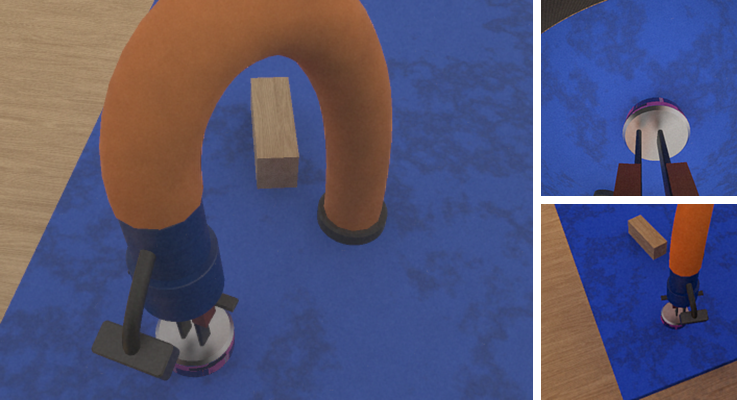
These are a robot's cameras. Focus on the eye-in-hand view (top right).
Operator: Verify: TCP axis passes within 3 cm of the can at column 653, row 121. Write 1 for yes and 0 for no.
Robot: 1
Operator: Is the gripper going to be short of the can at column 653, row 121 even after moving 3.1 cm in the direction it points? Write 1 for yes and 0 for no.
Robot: 0
